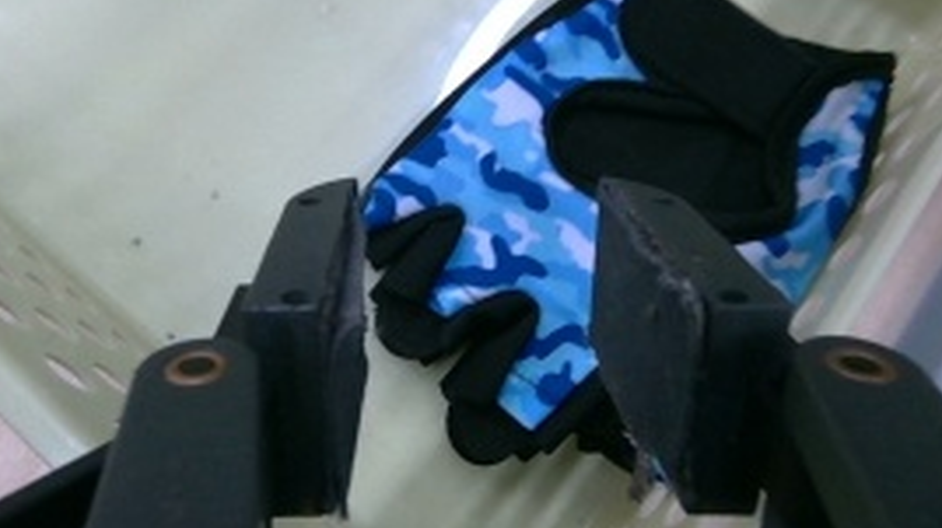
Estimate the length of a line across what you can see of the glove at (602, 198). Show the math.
Actual span ≈ 12.6 cm
Opposite edges: (385, 346), (826, 47)
Span in the image = √((826 − 385)² + (346 − 47)²) = 533 px
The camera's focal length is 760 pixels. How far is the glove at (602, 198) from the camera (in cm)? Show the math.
Depth = focal length × actual span / span in the image = 760 × 12.6 / 533 = 18.0 cm
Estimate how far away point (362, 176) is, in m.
0.20
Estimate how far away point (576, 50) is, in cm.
18.3
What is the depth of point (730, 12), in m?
0.17
